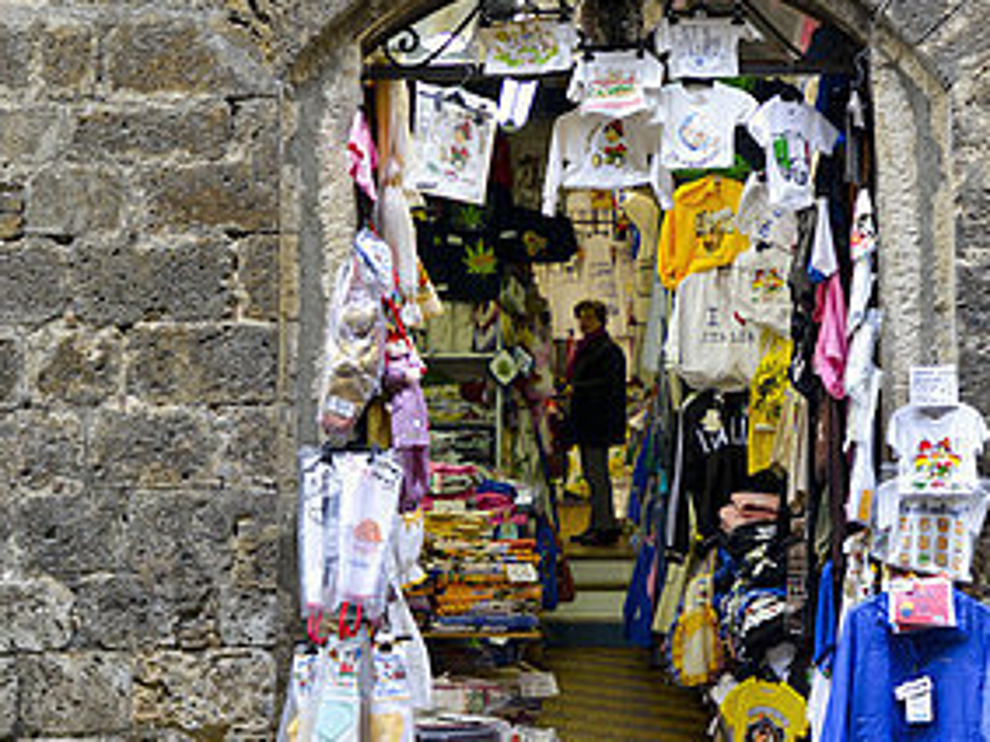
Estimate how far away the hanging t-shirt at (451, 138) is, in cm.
545.3
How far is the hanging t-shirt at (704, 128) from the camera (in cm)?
549.2
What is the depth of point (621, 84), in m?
5.47
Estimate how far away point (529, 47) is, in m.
5.49
